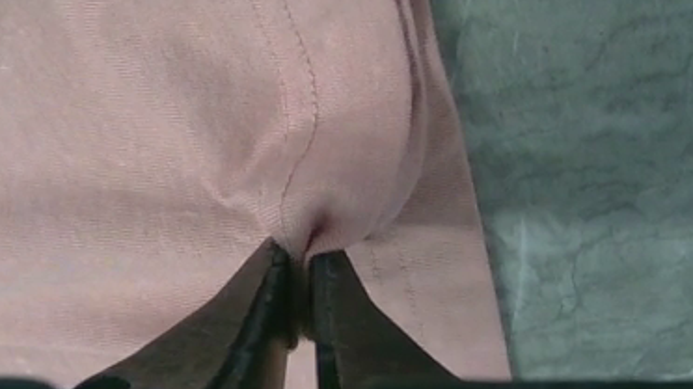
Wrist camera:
Measured from the fingertips, the hemmed pink cloth located at x=90, y=56 is 0.06 m away.
